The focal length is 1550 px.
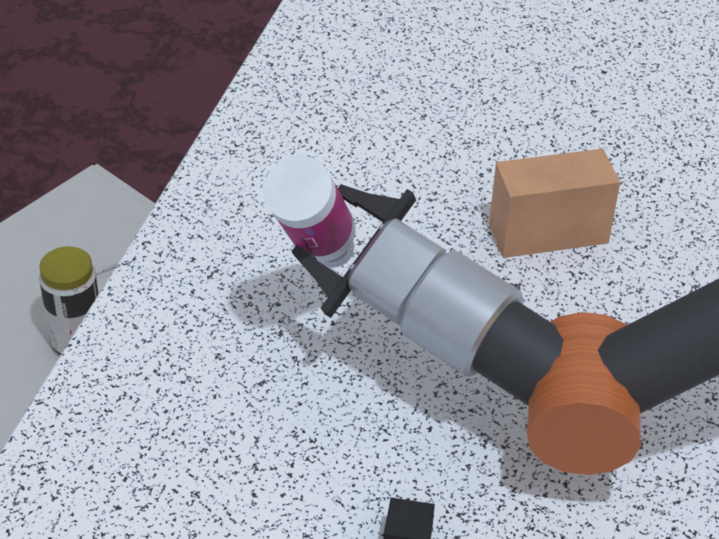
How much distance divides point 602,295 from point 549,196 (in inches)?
3.43

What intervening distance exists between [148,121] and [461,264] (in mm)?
1825

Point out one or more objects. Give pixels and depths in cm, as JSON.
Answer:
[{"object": "block", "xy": [553, 202], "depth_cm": 117.8}]

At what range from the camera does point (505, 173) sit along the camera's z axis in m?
1.18

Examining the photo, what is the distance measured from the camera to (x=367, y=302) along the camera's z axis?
1061 mm

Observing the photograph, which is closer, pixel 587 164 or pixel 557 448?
pixel 557 448

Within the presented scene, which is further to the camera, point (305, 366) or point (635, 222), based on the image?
point (635, 222)

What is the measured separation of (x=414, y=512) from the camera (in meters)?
1.00

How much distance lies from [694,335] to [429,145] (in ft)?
1.30

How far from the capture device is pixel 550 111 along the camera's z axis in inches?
52.69

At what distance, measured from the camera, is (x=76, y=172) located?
105.42 inches

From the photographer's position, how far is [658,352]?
0.97 metres

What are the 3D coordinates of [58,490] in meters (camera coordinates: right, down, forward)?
(-0.202, 0.148, 1.044)

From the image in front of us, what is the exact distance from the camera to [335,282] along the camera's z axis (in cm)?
106.1

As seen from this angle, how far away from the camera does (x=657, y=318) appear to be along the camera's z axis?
98.4 centimetres

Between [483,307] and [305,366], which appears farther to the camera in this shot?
[305,366]

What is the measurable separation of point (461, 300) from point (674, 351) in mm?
140

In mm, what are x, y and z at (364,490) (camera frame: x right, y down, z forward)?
(3, 150, 1049)
